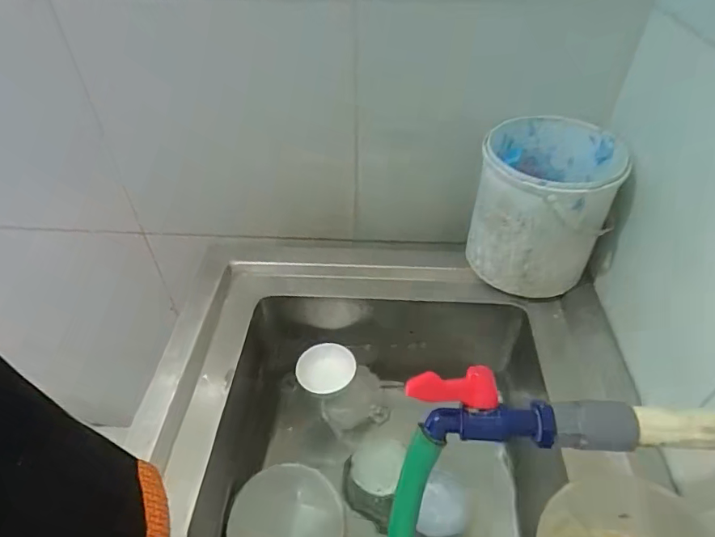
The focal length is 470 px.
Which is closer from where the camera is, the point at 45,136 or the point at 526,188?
the point at 45,136

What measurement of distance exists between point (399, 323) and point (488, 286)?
151 mm

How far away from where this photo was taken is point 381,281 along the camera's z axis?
740mm

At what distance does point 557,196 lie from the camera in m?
0.562

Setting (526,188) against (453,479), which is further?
(453,479)

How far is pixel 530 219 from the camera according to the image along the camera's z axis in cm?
60.8

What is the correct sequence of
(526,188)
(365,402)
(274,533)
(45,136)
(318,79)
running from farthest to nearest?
(318,79) > (365,402) > (274,533) > (526,188) > (45,136)

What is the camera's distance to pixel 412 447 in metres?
0.306

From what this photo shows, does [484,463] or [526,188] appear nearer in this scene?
[526,188]

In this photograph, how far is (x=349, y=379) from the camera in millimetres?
726

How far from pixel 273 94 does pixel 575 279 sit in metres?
0.741

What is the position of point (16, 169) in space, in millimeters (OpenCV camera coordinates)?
(-364, -106, 503)

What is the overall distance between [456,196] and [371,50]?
2.106 ft

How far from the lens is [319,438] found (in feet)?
2.374

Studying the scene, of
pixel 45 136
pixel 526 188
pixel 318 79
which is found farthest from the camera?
pixel 318 79

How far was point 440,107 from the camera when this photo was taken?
2.879 feet

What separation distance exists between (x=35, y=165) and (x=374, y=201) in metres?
0.720

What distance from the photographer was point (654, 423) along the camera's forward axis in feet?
0.970

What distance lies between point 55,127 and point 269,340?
0.411 m

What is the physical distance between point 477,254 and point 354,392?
28.9cm

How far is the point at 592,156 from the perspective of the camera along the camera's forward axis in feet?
2.292

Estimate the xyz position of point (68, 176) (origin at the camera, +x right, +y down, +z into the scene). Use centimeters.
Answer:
(-30.8, -9.8, 50.2)

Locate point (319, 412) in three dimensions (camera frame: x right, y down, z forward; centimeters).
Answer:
(-6.0, 22.9, 74.7)
